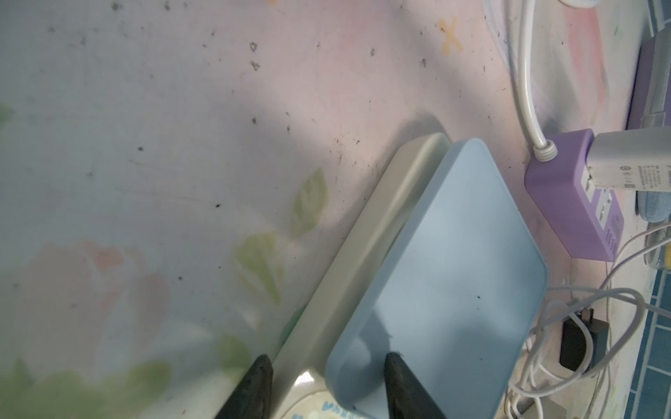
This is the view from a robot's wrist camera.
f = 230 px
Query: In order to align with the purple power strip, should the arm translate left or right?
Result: right
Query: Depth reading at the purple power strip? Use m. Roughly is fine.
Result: 0.20
